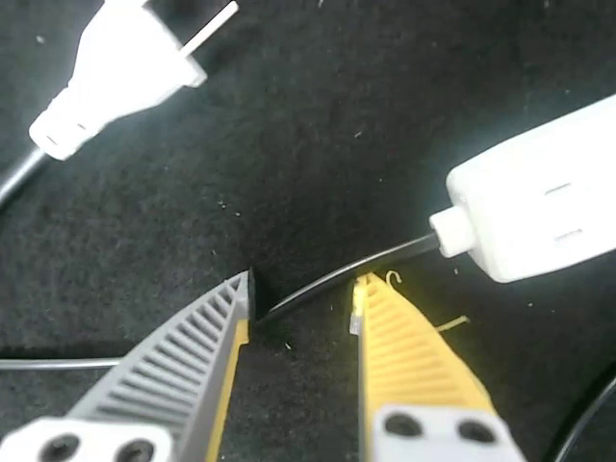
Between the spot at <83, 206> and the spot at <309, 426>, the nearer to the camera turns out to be the spot at <83, 206>.
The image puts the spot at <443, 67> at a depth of 0.102 m.
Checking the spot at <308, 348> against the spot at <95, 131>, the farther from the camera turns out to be the spot at <308, 348>.
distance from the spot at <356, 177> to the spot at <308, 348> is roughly 0.050 m
